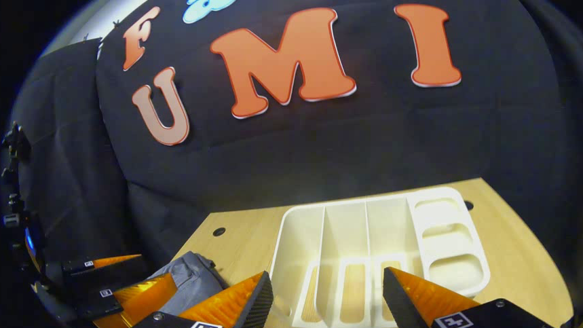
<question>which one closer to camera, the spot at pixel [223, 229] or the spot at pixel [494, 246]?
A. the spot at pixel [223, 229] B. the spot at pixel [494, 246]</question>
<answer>B</answer>
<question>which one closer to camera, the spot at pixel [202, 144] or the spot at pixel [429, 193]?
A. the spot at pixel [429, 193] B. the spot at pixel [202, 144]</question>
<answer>A</answer>
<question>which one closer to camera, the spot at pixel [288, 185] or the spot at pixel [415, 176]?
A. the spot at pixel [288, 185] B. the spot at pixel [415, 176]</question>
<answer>B</answer>
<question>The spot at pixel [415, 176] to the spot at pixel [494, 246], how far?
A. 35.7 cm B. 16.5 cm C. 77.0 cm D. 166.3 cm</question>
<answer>A</answer>
